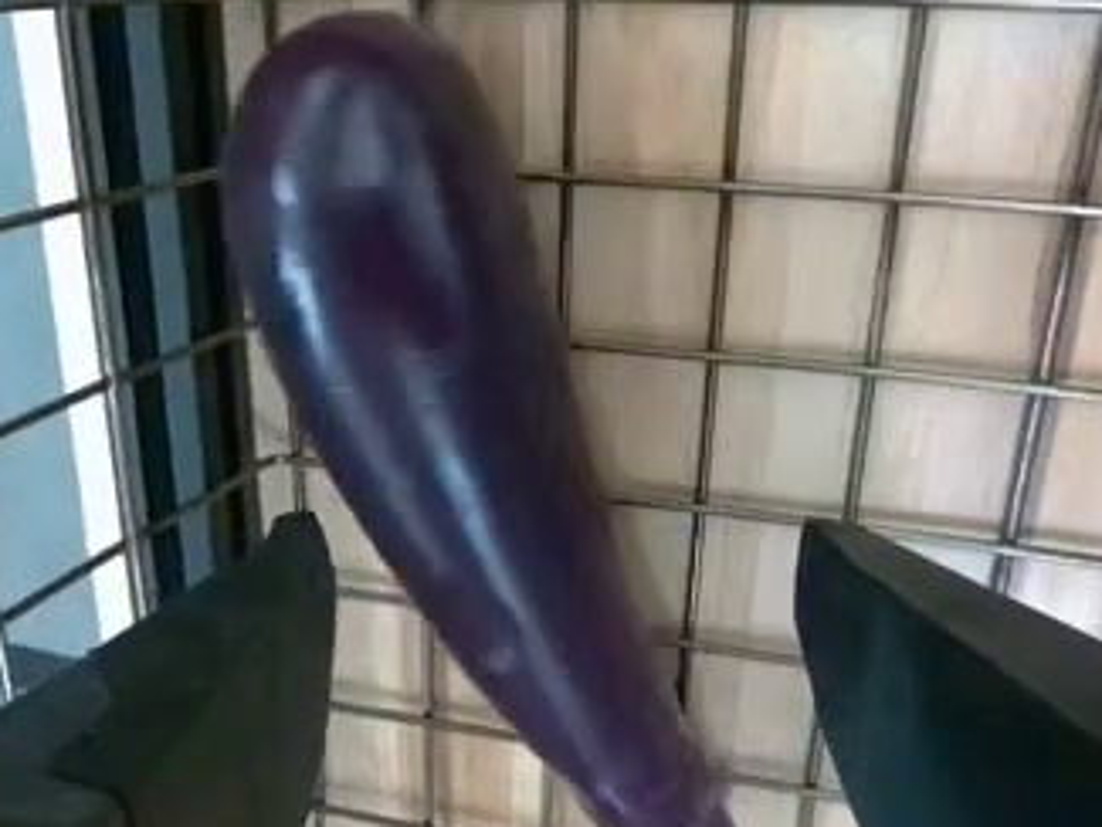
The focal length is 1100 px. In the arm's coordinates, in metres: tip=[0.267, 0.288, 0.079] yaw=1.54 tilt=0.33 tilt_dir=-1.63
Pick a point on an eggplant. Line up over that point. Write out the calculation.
Eggplant: at (449, 415)
Spot straight below the gripper: (694, 330)
Error right in the image: about -0.029 m
Error up in the image: about -0.004 m
Image right, in the arm's axes = (cos(yaw), sin(yaw)) = (cos(1.54), sin(1.54)) = (0.031, 1.000)
Image up, in the arm's axes = (-sin(yaw), cos(yaw)) = (-1.000, 0.031)
Move = error right * image right + error up * image up = -0.029 * (0.031, 1.000) + (-0.004) * (-1.000, 0.031) = (0.003, -0.029) m
Goal = tip + move = (0.267, 0.288) + (0.003, -0.029) = (0.270, 0.259) m
Distance to move = sqrt(0.003^2 + (-0.029)^2) = 0.029 m
Lined up already (within 0.02 m)? 0.029 >= 0.02, so no
